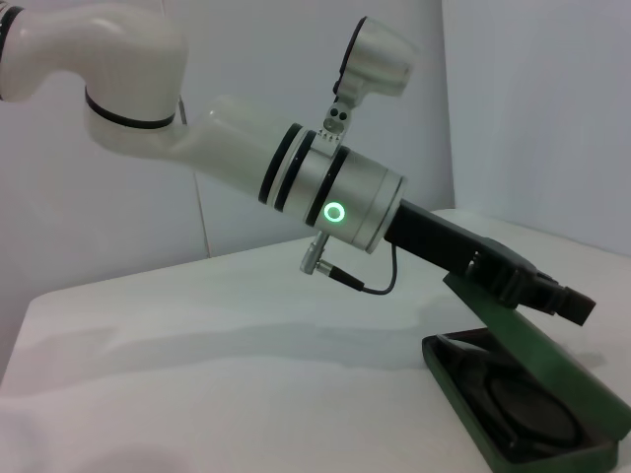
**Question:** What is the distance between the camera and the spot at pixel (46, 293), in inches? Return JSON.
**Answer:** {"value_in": 28.6}

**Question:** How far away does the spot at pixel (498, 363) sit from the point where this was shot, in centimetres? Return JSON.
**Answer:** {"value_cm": 43.3}

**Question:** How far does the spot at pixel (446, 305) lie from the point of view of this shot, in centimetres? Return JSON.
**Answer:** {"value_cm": 56.7}

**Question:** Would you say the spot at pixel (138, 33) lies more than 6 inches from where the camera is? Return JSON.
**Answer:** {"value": true}

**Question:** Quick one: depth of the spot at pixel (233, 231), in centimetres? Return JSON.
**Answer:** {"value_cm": 79.6}

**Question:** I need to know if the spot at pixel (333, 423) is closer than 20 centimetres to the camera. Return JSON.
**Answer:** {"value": false}

